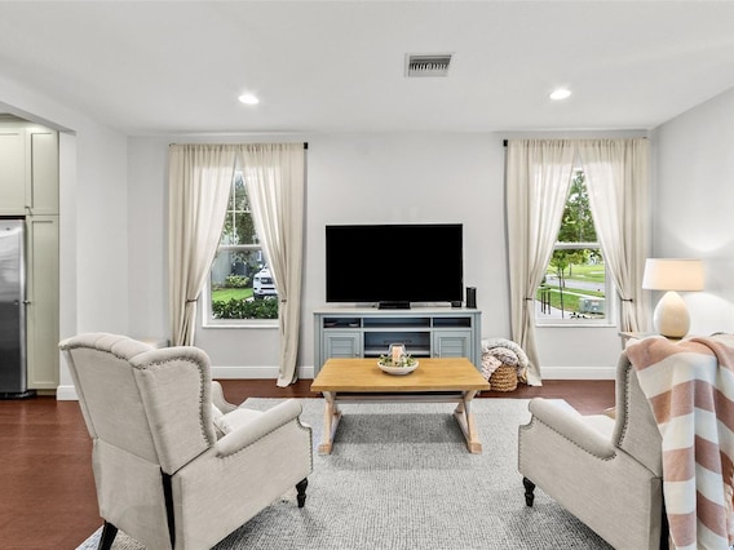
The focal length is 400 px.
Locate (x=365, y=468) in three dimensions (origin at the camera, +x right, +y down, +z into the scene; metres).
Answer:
(-0.01, 1.17, 2.42)

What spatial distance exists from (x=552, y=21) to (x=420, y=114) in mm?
1572

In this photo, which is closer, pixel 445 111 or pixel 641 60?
pixel 641 60

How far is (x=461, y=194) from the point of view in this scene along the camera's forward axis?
428 cm

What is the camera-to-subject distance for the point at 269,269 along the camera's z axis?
4370mm

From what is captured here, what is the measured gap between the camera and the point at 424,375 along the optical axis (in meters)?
2.77

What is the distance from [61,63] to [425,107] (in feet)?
8.92

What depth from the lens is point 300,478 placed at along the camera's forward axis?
1966 mm

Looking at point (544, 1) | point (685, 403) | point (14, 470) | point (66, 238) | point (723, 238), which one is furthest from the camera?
point (66, 238)

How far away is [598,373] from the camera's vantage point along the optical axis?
13.8 ft

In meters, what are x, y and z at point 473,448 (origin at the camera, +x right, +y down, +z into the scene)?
(0.70, 1.13, 2.57)

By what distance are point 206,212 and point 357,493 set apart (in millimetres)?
3333

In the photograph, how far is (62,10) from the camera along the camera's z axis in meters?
2.26

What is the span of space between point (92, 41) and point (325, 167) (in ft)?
7.21

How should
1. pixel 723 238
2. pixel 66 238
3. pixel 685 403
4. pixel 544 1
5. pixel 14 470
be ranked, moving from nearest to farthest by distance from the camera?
pixel 685 403, pixel 544 1, pixel 14 470, pixel 723 238, pixel 66 238

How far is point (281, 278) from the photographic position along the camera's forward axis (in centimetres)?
430

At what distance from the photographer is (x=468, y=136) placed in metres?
4.27

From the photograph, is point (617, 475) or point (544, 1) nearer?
point (617, 475)

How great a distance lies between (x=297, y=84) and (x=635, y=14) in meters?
2.24

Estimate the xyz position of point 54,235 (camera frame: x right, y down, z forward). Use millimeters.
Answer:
(-2914, -369, 3888)

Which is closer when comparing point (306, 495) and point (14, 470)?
point (306, 495)

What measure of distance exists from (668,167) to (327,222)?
3.51 metres

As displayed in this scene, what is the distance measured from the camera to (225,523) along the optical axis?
1613 millimetres
